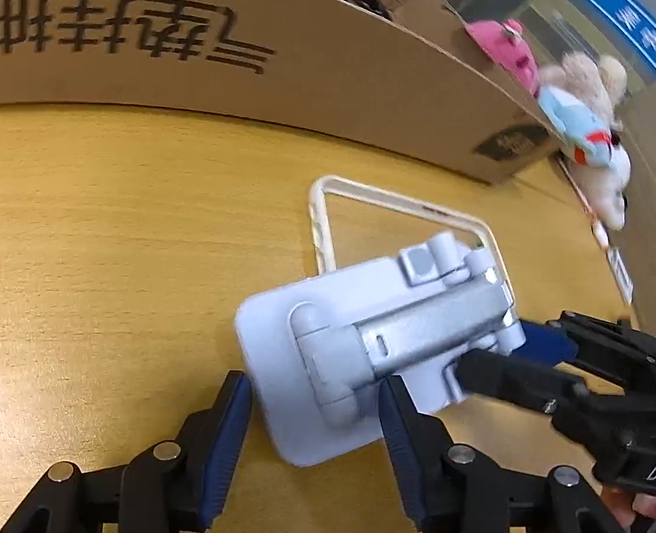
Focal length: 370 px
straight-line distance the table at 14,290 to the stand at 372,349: 4.9 in
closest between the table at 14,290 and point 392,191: the table at 14,290
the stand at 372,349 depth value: 4.6 in
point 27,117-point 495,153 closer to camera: point 27,117
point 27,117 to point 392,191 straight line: 8.1 in
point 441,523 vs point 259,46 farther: point 259,46
